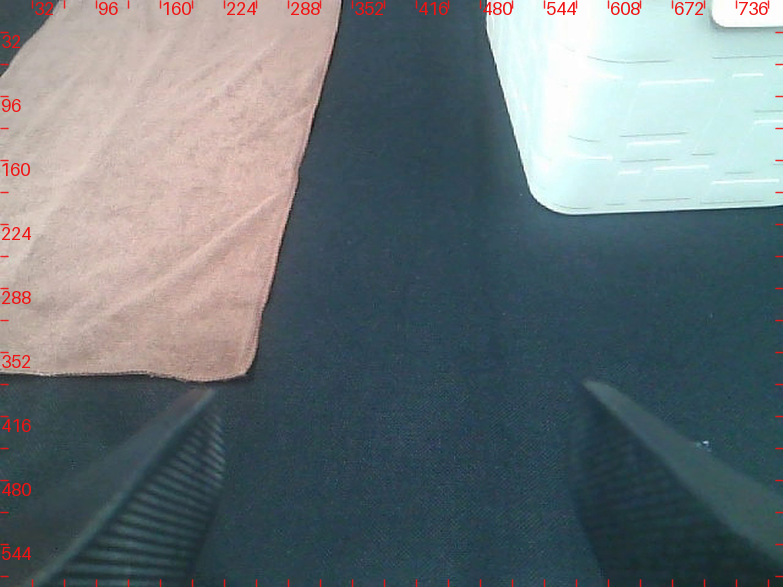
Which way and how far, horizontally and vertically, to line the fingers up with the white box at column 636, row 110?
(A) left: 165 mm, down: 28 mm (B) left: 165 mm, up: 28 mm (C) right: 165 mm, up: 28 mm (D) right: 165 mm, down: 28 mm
(C)
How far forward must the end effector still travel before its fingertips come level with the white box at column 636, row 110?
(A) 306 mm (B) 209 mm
(A)
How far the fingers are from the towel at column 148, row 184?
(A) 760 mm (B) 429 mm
(B)
